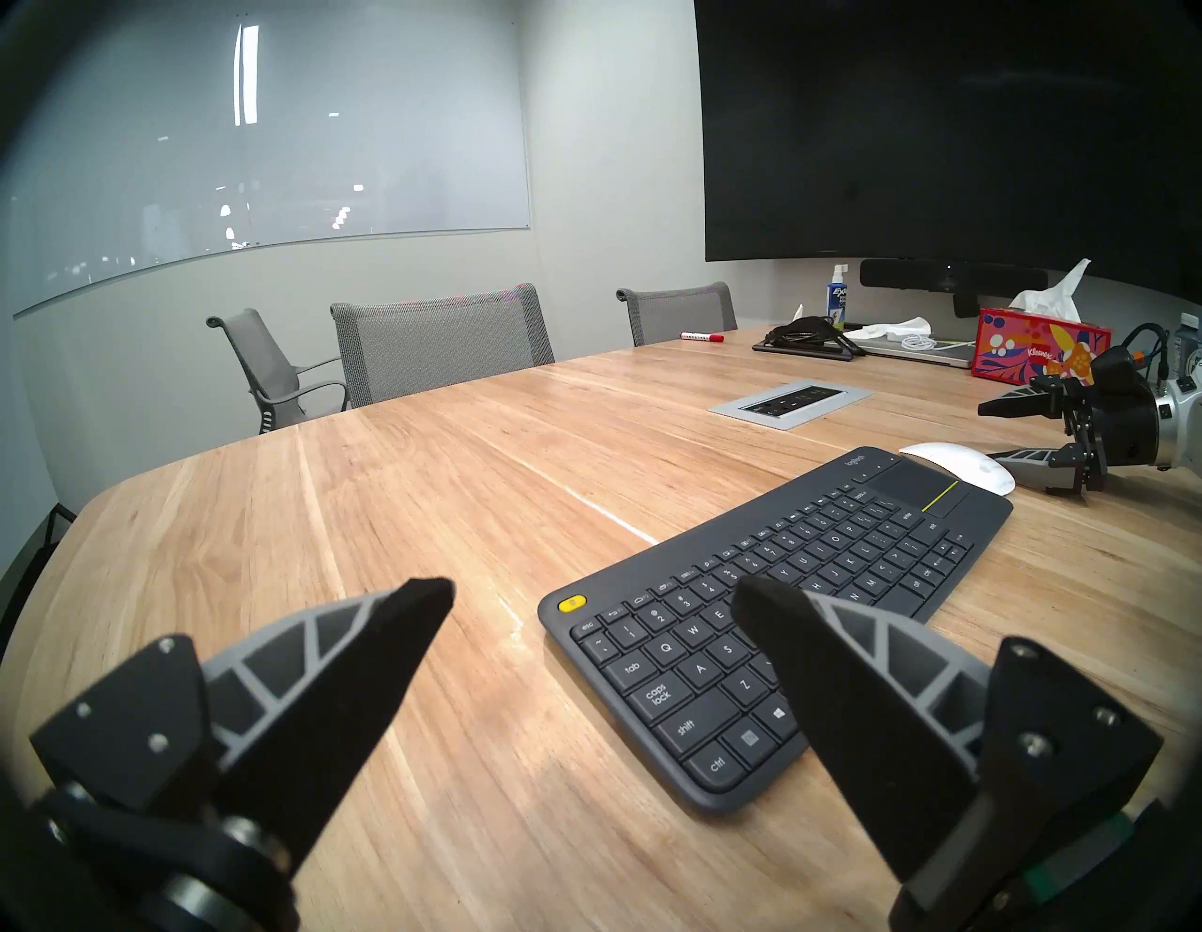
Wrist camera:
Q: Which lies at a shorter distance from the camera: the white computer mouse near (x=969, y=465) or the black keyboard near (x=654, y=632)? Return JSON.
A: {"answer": "black keyboard"}
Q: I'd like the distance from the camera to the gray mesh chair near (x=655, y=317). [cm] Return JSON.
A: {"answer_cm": 126.7}
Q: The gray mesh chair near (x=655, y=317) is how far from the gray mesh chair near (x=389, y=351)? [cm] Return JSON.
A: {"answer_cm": 71.7}
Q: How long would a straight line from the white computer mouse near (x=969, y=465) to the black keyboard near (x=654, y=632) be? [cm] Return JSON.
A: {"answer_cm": 34.3}
